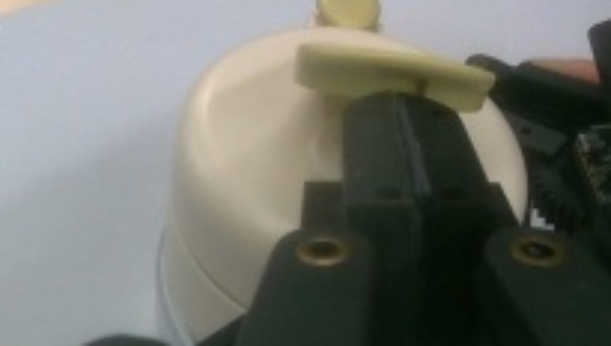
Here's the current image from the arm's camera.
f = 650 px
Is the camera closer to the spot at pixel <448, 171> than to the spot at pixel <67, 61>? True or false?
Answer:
True
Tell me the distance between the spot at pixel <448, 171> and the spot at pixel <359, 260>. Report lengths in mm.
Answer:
22 mm
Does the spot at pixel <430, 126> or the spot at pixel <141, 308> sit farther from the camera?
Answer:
The spot at pixel <141, 308>
